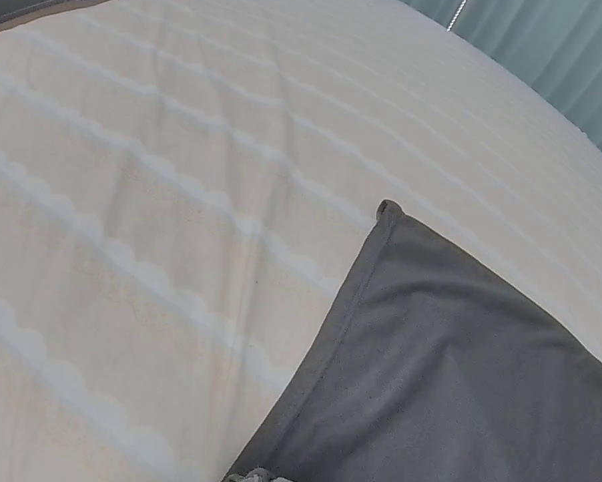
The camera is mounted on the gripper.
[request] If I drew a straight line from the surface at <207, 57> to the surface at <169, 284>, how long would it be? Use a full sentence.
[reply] The distance from the surface at <207, 57> to the surface at <169, 284> is 12.3 inches.
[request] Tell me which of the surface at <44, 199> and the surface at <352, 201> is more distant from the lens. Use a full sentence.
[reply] Between the surface at <44, 199> and the surface at <352, 201>, the greater distance from the camera belongs to the surface at <352, 201>.
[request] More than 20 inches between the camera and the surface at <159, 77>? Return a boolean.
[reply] False
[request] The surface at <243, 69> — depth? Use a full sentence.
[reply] The surface at <243, 69> has a depth from the camera of 15.4 inches.
